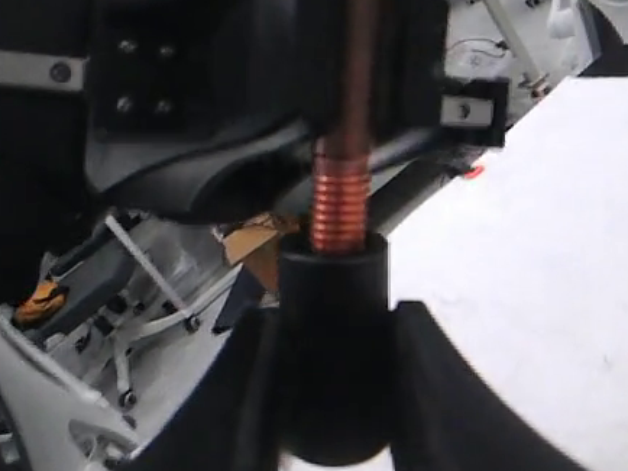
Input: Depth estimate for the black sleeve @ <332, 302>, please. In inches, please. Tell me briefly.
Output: The estimated depth of the black sleeve @ <332, 302> from the camera is 4.1 inches.
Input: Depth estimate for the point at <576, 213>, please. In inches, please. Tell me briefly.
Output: The estimated depth of the point at <576, 213> from the camera is 23.1 inches.
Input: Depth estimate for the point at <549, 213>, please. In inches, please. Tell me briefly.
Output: The estimated depth of the point at <549, 213> from the camera is 24.1 inches.
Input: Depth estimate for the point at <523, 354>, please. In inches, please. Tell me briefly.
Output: The estimated depth of the point at <523, 354> from the camera is 19.3 inches.
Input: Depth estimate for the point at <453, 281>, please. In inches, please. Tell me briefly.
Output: The estimated depth of the point at <453, 281> from the camera is 24.4 inches.
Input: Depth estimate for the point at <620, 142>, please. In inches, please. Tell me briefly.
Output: The estimated depth of the point at <620, 142> from the camera is 25.0 inches.
